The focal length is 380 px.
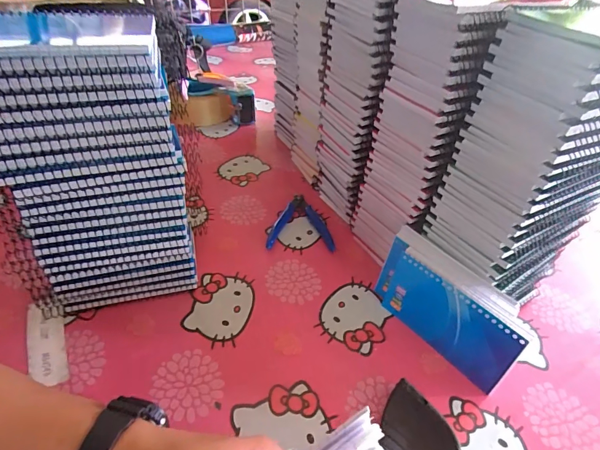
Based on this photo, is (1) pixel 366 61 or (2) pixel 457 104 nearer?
(2) pixel 457 104

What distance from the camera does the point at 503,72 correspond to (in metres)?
0.303

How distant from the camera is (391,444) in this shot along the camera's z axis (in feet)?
1.025

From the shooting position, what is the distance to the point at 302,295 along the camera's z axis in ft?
1.424

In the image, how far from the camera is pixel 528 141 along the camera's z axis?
296 mm

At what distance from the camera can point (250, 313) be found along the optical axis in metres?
0.413

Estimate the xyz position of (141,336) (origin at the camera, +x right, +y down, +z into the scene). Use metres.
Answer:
(-0.158, 0.111, 0.384)

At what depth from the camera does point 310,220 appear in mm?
535

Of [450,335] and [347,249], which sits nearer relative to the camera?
[450,335]

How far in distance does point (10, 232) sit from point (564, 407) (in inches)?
20.11

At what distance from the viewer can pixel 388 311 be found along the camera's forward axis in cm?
42.3

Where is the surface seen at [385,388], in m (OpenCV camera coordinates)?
(0.079, 0.153, 0.358)

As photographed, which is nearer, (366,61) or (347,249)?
(366,61)

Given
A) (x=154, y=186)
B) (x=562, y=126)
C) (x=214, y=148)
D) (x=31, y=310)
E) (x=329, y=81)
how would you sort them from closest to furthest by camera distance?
(x=562, y=126), (x=154, y=186), (x=31, y=310), (x=329, y=81), (x=214, y=148)

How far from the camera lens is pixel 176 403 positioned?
0.337 metres

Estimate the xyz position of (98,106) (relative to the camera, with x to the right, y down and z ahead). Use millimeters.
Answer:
(-147, -86, 280)

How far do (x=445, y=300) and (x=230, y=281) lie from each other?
0.232 metres

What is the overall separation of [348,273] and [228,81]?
45.0 cm

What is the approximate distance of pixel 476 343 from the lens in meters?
0.350

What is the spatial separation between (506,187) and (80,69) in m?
0.336

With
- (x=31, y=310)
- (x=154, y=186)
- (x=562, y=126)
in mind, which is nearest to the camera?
(x=562, y=126)

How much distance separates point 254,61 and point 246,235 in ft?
2.240

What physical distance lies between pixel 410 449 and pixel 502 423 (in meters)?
0.094
